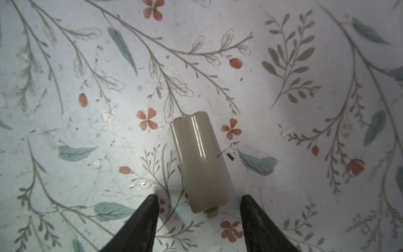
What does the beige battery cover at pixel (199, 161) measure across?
Approximately 2.5 centimetres.
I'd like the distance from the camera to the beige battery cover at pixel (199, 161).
8.8 centimetres from the camera.
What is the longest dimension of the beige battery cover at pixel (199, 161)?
Probably 5.6 centimetres.
